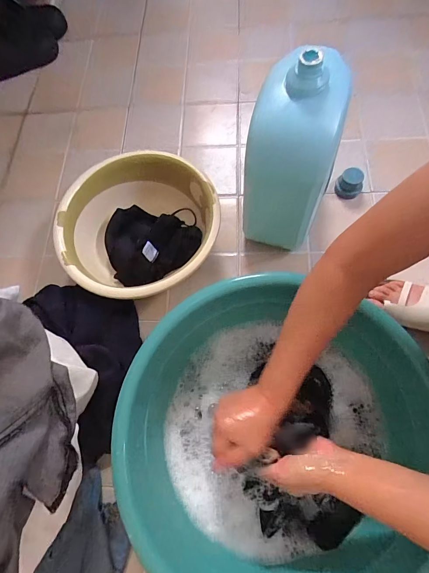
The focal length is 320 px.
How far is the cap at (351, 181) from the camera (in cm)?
71.6
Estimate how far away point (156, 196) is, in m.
0.603
